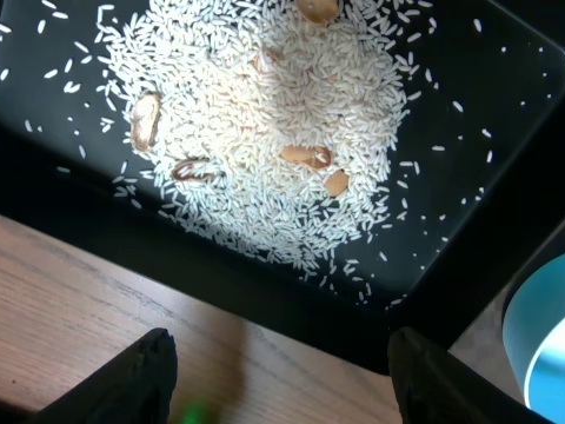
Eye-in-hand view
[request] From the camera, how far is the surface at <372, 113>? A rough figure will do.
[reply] Around 0.18 metres
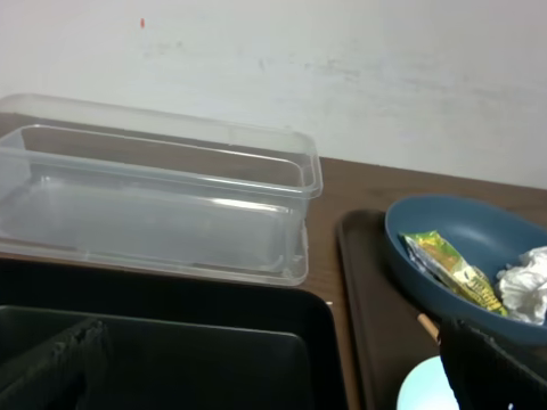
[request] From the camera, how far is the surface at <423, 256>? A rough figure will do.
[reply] Around 0.38 metres
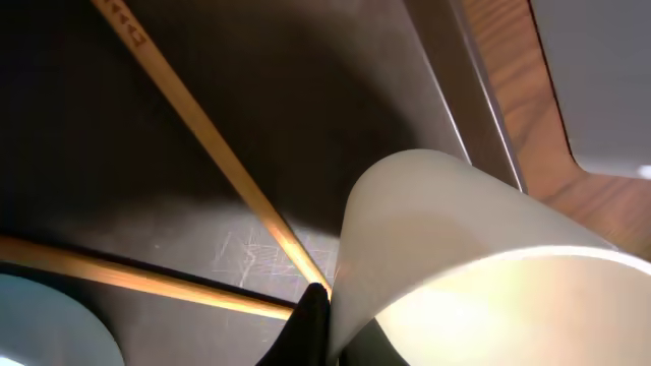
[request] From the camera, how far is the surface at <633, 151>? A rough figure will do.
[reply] Around 0.16 metres
